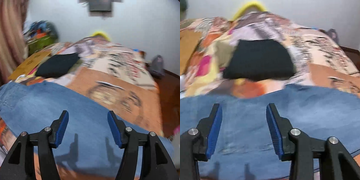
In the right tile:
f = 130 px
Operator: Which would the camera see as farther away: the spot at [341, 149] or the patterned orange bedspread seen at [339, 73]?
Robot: The patterned orange bedspread seen at [339, 73].
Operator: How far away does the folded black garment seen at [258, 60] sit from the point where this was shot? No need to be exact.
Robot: 47 cm.
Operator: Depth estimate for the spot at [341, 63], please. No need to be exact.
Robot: 61 cm.
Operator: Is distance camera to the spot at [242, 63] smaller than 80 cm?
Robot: Yes.
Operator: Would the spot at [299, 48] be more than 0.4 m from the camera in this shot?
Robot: Yes.
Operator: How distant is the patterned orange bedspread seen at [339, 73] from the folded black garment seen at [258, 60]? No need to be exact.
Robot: 39 cm.
